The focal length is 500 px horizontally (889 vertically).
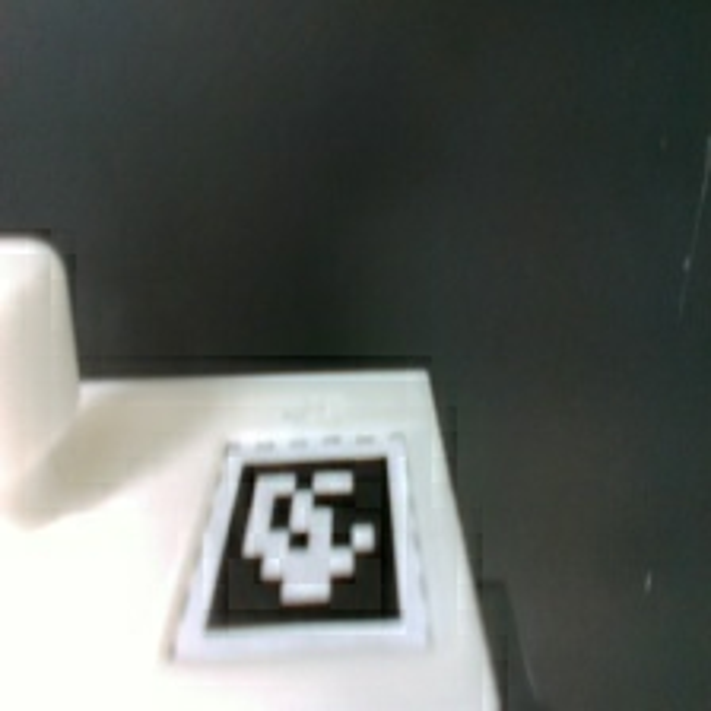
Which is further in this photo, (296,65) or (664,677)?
(664,677)

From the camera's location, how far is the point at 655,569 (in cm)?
14.4

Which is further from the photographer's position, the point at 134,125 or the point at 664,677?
the point at 664,677

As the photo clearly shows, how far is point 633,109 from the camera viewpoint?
0.397ft

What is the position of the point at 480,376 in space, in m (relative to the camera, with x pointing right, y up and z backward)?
(0.032, -0.004, -0.134)

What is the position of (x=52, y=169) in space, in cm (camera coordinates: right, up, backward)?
(-7.5, 2.5, -12.3)

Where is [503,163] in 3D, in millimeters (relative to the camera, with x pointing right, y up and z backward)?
(35, 26, -124)

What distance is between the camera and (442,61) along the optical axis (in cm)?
11.9

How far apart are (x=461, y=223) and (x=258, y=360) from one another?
0.185 ft

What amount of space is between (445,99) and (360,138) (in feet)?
0.070

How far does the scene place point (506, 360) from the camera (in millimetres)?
133

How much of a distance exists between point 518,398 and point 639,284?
0.034 m

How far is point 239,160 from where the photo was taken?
0.123 metres

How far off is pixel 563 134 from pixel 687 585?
0.278 ft

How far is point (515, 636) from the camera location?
0.148m

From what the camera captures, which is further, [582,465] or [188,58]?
[582,465]

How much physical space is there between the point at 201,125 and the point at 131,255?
1.04 inches

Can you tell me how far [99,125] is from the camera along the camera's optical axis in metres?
0.121

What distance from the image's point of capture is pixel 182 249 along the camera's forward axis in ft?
0.415

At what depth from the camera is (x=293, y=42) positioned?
4.64 inches

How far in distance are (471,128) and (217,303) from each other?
0.225 feet
